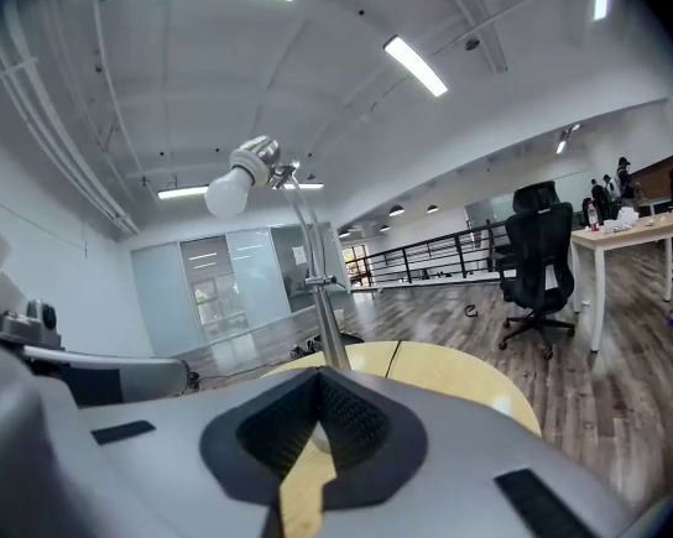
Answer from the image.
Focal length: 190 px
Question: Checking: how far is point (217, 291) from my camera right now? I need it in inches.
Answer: That's 145.2 inches.

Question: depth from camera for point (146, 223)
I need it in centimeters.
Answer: Roughly 284.6 centimeters from the viewpoint.

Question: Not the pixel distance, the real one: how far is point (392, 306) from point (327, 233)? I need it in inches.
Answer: Best guess: 127.5 inches.

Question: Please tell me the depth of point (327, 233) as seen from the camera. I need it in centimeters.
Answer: I'd estimate 566.7 centimeters.

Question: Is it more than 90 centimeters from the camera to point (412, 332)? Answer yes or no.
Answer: yes

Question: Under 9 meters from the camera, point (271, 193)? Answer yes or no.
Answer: yes

